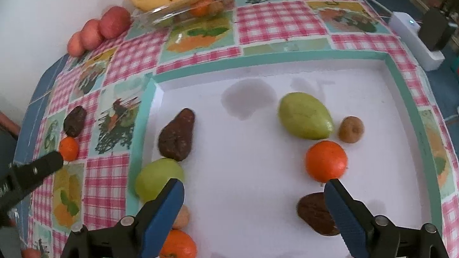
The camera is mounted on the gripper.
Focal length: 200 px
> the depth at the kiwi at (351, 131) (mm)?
Close to 157 millimetres.
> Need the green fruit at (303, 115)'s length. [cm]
About 5.1 centimetres, I think.
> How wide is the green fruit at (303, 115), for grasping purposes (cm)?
Looks like 3.7 centimetres.
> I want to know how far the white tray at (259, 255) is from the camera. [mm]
Close to 143 millimetres.
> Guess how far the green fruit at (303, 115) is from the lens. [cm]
Estimated at 15.5 centimetres.
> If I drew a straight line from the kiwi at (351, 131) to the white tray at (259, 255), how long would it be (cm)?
roughly 13.6 centimetres
